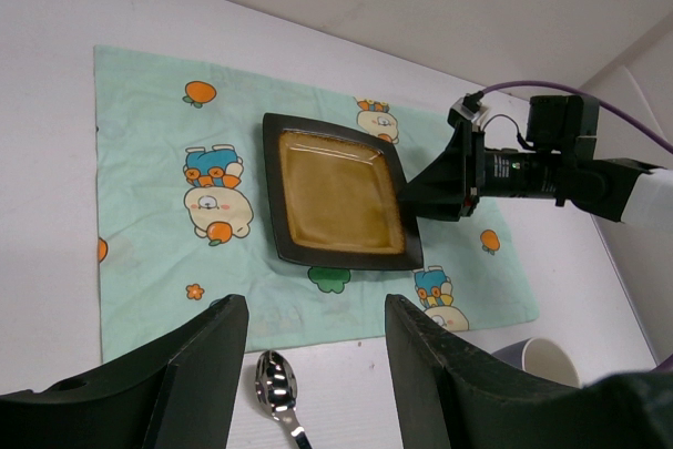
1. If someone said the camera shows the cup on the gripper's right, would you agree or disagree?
agree
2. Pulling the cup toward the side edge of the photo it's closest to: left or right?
right
